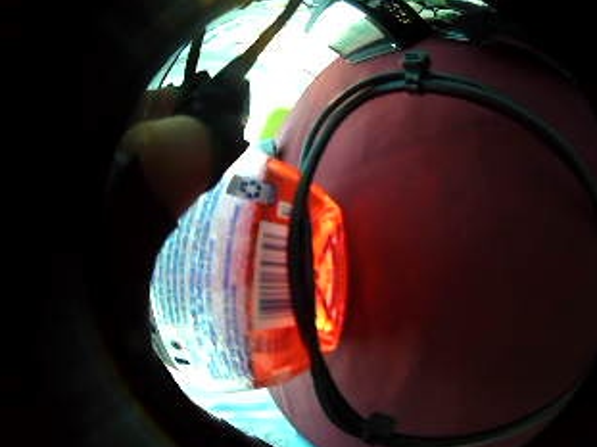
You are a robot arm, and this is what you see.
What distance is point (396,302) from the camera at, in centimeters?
4.5
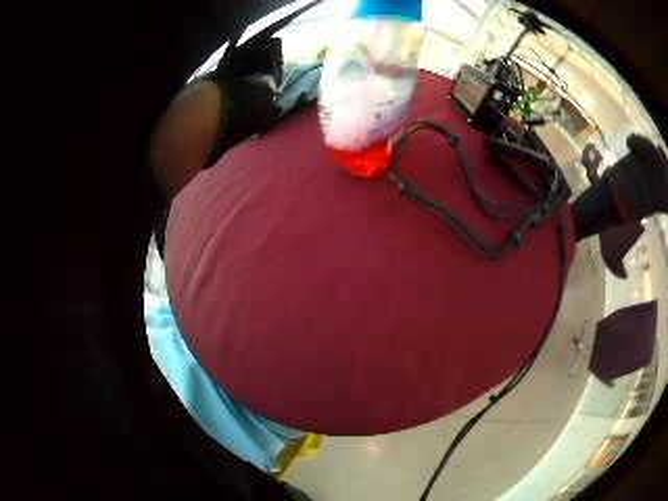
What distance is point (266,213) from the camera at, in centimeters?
13.9
